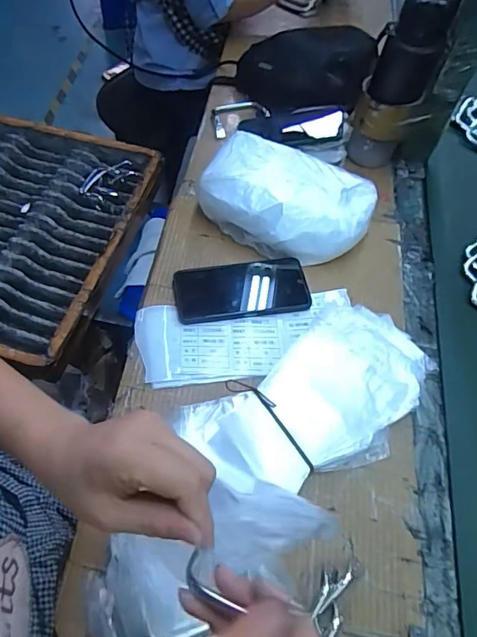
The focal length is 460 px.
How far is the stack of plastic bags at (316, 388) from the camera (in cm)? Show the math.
Edges: (216, 468), (406, 334)
Actual size ≈ 25.2 cm
Apparent size = √((406 - 216)² + (468 - 334)²) = 232 px
Distance from the camera = focal length × actual size / apparent size = 460 × 25.2 / 232 = 50.0 cm
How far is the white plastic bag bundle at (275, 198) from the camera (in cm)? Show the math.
Edges: (203, 171), (363, 238)
Actual size ≈ 23.1 cm
Apparent size = √((363 - 203)² + (238 - 171)²) = 173 px
Distance from the camera = focal length × actual size / apparent size = 460 × 23.1 / 173 = 61.4 cm
